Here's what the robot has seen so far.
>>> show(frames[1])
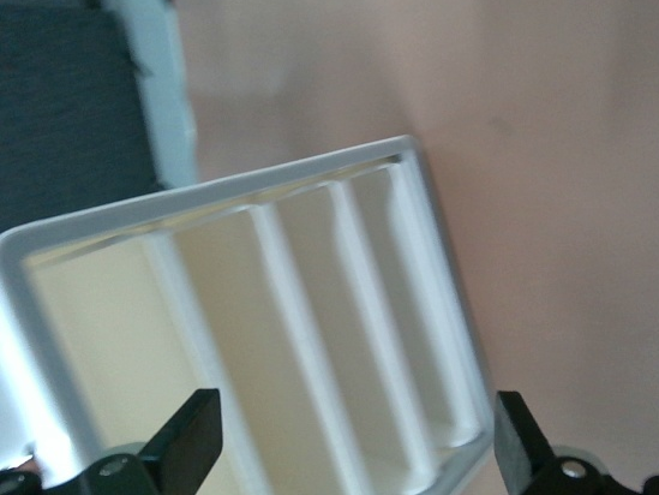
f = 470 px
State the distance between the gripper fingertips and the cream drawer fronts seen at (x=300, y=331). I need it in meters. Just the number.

0.146

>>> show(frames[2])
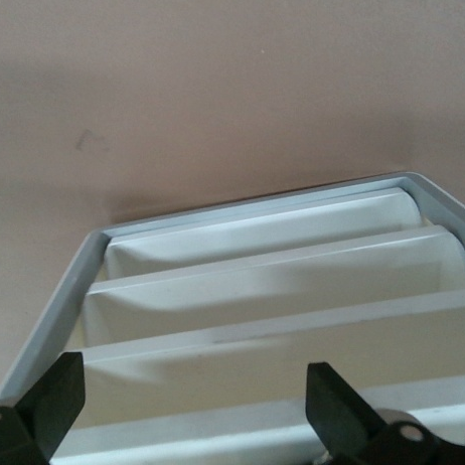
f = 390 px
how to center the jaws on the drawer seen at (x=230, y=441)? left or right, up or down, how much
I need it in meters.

0.013 right and 0.018 down

